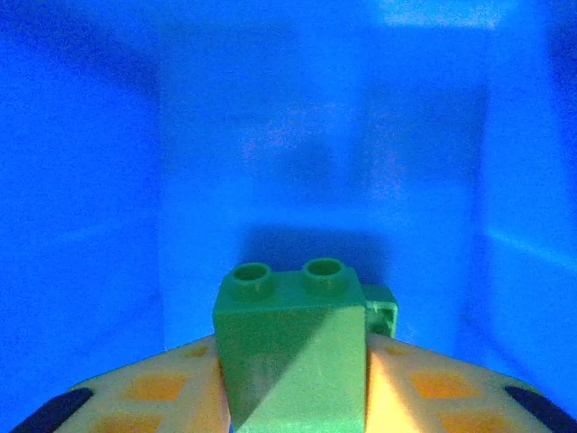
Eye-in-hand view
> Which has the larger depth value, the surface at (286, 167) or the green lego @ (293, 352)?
surface at (286, 167)
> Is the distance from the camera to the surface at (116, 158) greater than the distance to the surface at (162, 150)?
No.
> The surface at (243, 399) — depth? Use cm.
8.1
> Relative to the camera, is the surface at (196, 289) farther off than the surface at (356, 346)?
Yes.
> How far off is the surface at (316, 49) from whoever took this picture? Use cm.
13.0
